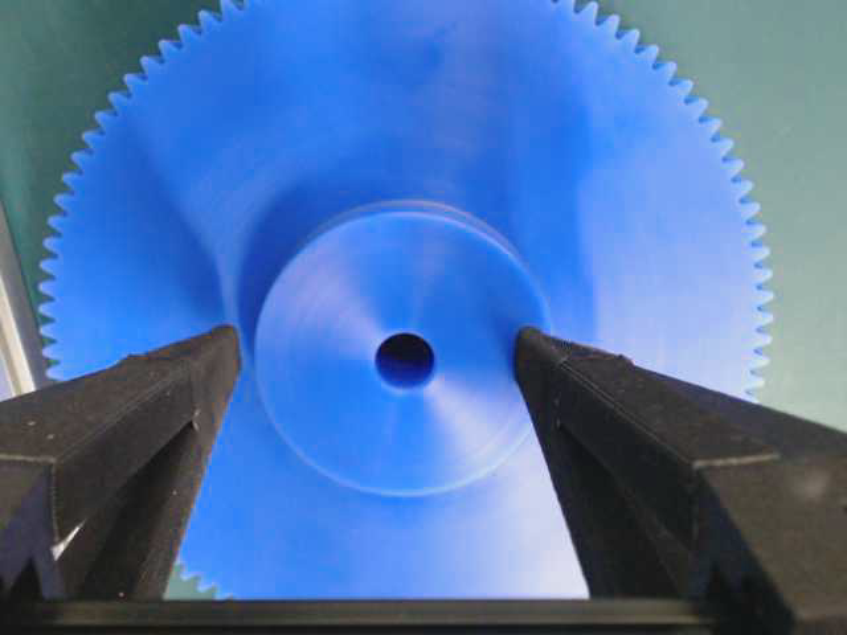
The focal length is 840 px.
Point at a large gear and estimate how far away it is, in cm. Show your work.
Pixel: (396, 147)
Edges: (49, 299), (768, 299)
Size in pixels = 768 − 49 = 719 px
Actual size ≈ 14.6 cm
Depth = focal length × actual size ÷ size in pixels = 840 × 14.6 ÷ 719 = 17.1 cm
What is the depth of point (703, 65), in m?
0.167
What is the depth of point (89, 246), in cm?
16.6
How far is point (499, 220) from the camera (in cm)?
16.6
